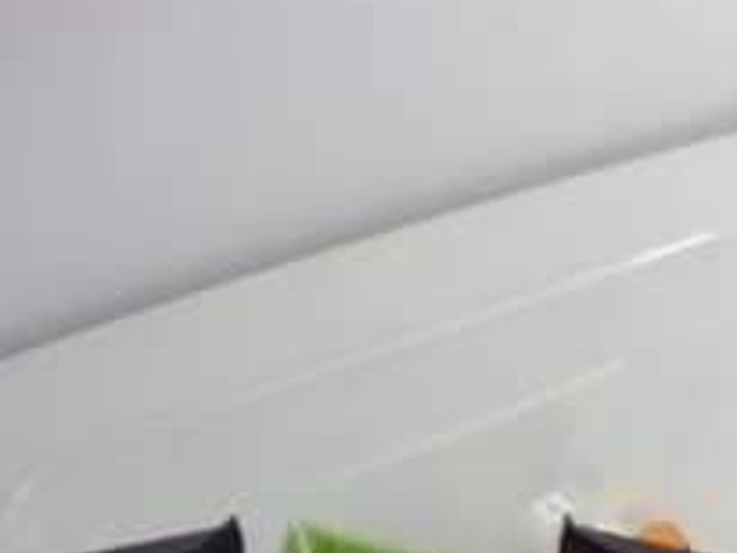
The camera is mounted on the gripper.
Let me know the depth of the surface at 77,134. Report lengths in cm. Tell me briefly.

Looks like 47.9 centimetres.

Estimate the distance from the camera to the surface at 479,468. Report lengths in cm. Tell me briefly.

Roughly 28.5 centimetres.

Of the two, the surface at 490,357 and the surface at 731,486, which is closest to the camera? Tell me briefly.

The surface at 490,357, it seems.

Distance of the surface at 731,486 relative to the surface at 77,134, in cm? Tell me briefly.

Estimated: 41.5 centimetres.

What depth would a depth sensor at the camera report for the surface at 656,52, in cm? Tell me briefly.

About 63.8 centimetres from the camera.

